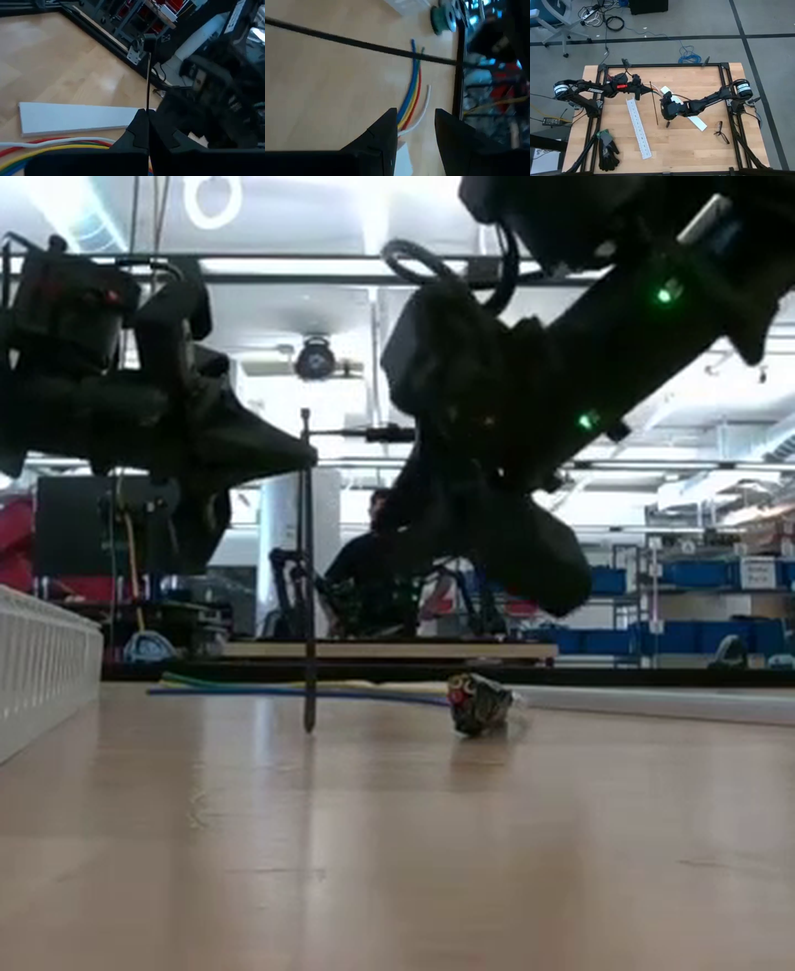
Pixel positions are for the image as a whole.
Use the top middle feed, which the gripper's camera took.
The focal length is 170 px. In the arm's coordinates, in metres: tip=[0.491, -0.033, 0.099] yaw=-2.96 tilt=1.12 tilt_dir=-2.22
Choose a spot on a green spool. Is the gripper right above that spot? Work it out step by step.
Green spool: at (441, 19)
Going straight down, the gripper lands at: (329, 120)
Gap right in the picture ~ 0.210 m
Gap up in the picture ~ 0.228 m
Picture right, in the arm's axes = (cos(yaw), sin(yaw)) = (cos(-2.96), sin(-2.96)) = (-0.984, -0.181)
Picture up, in the arm's axes = (-sin(yaw), cos(yaw)) = (0.181, -0.984)
Move = gap right * picture right + gap up * picture up = 0.210 * (-0.984, -0.181) + 0.228 * (0.181, -0.984) = (-0.165, -0.262) m
Goal = tip + move = (0.491, -0.033) + (-0.165, -0.262) = (0.326, -0.295) m
Length of the move = sqrt((-0.165)**2 + (-0.262)**2) = 0.310 m
Lined up (within 0.02 m)? 0.310 >= 0.02, so no
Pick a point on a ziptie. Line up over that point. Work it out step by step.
Ziptie: at (333, 40)
Going straight down, the gripper lands at: (329, 120)
Gap right in the picture ~ -0.014 m (measured parallel to the ground, though from here the point appears right of the landing spot)
Gap up in the picture ~ 0.073 m
Picture right, in the arm's axes = (cos(yaw), sin(yaw)) = (cos(-2.96), sin(-2.96)) = (-0.984, -0.181)
Picture up, in the arm's axes = (-sin(yaw), cos(yaw)) = (0.181, -0.984)
Move = gap right * picture right + gap up * picture up = -0.014 * (-0.984, -0.181) + 0.073 * (0.181, -0.984) = (0.027, -0.069) m
Goal = tip + move = (0.491, -0.033) + (0.027, -0.069) = (0.518, -0.102) m
Length of the move = sqrt(0.027**2 + (-0.069)**2) = 0.074 m
Lined up before moving (within 0.02 m)? 0.074 >= 0.02, so no
